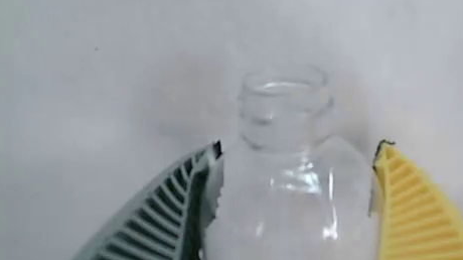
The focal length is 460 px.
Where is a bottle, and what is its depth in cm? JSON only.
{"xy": [293, 233], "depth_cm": 10.5}
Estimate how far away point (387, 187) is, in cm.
10.9
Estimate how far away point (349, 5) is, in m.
0.123
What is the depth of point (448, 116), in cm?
13.1
